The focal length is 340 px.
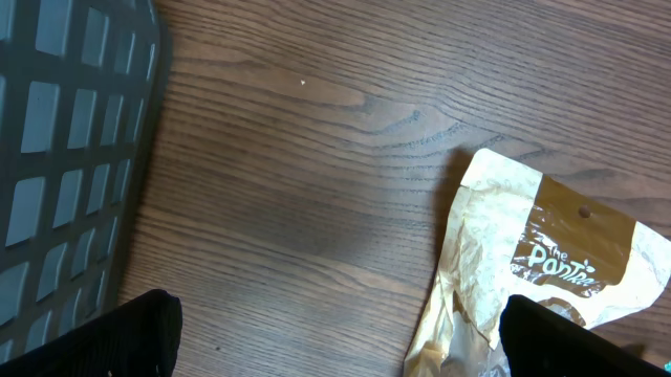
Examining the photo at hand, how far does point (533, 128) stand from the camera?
0.240 m

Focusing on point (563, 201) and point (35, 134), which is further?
point (563, 201)

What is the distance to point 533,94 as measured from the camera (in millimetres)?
236

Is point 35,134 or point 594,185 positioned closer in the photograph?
point 35,134

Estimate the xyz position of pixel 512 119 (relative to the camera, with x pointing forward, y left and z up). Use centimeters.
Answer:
(23.9, -12.4, 4.9)

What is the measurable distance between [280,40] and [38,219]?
0.564 ft

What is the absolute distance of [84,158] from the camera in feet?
0.553

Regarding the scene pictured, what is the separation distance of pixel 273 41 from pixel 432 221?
17.1 cm

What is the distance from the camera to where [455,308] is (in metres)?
0.237

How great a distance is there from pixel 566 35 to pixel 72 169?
30.7 cm

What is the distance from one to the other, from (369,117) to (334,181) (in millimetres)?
52

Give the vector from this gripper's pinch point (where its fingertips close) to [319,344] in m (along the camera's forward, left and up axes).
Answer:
(0.171, 0.013, -0.088)

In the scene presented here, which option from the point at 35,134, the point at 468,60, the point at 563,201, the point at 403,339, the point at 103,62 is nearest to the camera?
the point at 35,134

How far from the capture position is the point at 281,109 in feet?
0.792

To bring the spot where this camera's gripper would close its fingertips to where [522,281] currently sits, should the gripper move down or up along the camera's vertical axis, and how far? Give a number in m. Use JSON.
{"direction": "down", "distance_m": 0.021}

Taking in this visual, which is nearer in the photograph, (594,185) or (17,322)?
(17,322)

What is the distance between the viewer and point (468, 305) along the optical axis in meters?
0.214

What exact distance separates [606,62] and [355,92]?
0.571 feet

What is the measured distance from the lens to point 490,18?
230 millimetres

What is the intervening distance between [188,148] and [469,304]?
219mm

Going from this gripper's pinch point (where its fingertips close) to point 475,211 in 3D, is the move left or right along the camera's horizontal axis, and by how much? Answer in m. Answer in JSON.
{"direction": "right", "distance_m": 0.086}

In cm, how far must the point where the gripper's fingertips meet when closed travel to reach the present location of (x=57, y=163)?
14.0

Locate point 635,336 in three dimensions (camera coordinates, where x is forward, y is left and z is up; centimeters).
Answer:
(26.0, -23.0, -11.4)

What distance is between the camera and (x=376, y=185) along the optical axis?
0.812 feet

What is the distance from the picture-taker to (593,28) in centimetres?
23.0

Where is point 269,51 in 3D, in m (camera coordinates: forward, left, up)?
(0.236, 0.046, 0.096)

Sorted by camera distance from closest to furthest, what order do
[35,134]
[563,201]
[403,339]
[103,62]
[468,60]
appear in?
1. [35,134]
2. [103,62]
3. [563,201]
4. [468,60]
5. [403,339]
